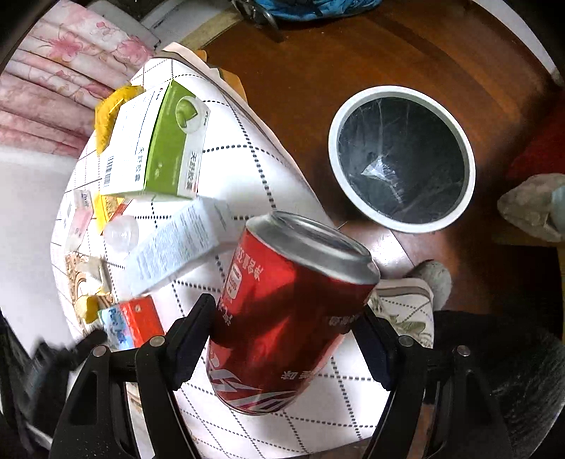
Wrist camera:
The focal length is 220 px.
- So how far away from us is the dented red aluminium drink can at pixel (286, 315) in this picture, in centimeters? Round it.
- 7 cm
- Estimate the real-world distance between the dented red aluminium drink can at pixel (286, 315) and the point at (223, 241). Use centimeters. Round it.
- 7 cm
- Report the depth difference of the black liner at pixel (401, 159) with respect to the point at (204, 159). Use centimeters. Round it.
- 28 cm
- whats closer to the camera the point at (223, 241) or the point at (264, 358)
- The point at (264, 358)
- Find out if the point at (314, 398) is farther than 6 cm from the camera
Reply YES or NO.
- YES
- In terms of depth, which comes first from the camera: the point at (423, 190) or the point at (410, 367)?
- The point at (410, 367)
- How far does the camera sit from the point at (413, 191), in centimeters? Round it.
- 43 cm
